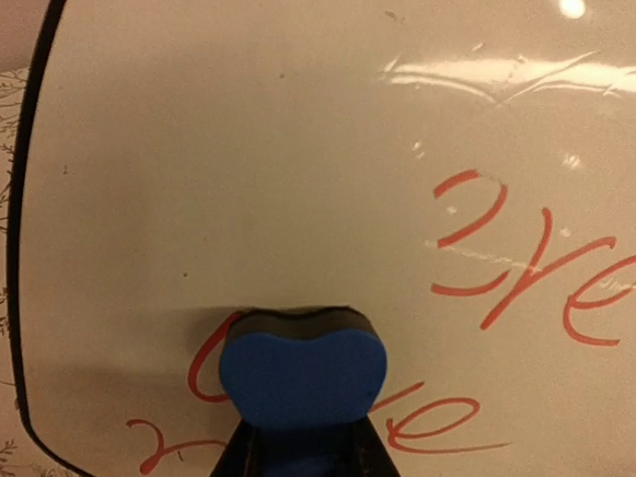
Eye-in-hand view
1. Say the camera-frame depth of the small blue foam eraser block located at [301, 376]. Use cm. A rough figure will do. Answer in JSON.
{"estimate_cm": 8}
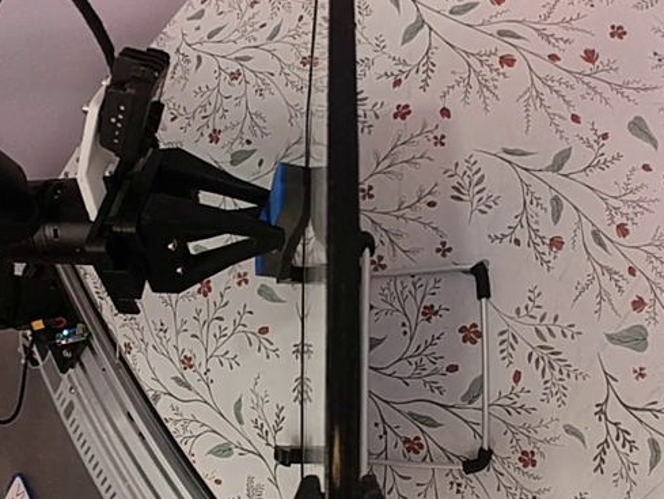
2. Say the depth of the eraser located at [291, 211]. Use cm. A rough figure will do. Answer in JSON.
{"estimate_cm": 26}
